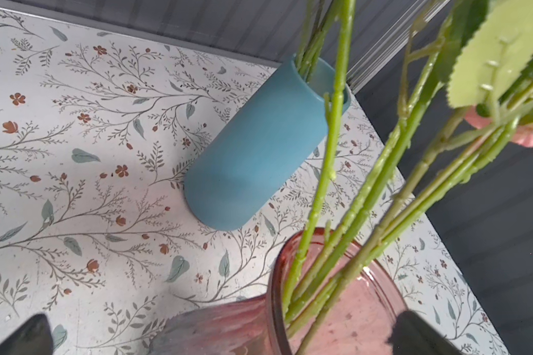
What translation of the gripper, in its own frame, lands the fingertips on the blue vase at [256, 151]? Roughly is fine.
4 cm right, 8 cm down and 24 cm forward
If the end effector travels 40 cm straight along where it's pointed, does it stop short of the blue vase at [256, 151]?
No
